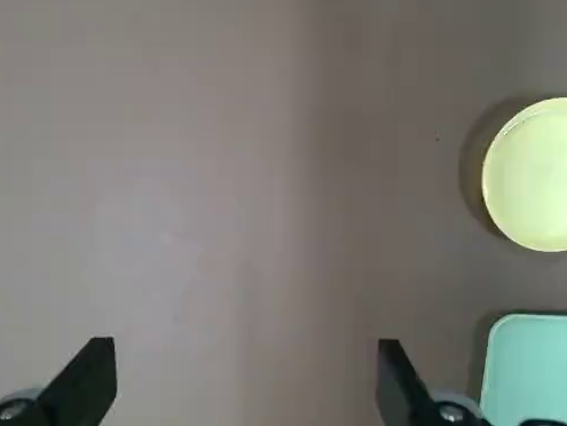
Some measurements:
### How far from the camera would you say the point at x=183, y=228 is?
54.2 cm

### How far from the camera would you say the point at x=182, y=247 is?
54.5 cm

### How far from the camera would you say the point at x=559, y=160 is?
55.1 cm

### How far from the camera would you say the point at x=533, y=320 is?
58.1 cm

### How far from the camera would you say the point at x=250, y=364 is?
57.3 cm

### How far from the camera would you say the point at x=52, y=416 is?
10.5 cm

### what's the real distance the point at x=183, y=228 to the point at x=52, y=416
44.3 cm

